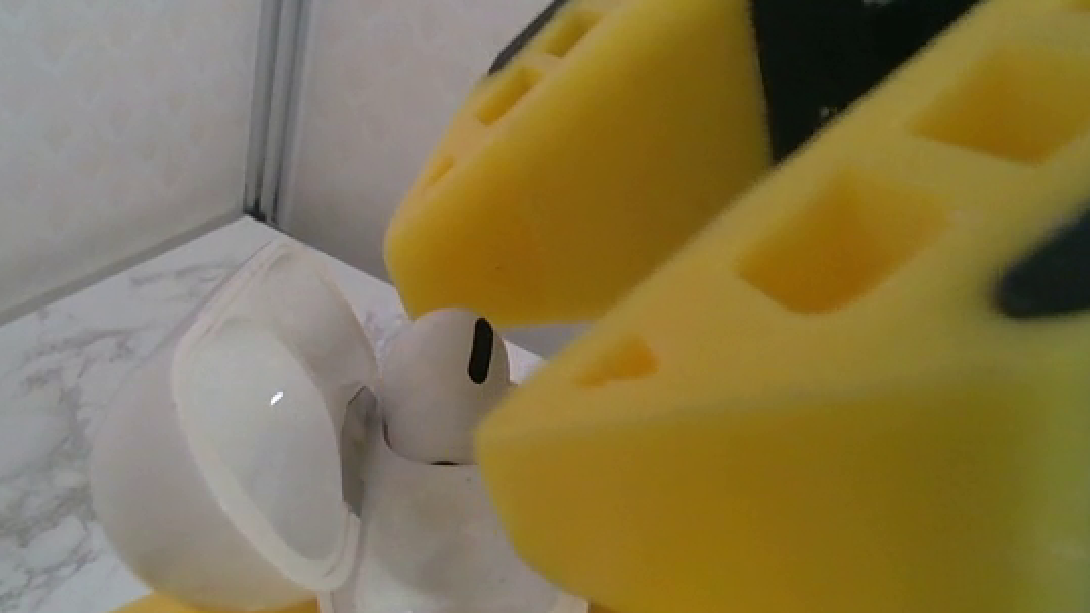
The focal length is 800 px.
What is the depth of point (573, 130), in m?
0.10
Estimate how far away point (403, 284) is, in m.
0.11
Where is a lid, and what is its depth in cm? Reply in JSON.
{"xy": [195, 529], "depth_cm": 5.8}
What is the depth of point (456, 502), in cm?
7.2
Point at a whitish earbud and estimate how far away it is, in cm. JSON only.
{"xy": [445, 375], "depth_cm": 8.9}
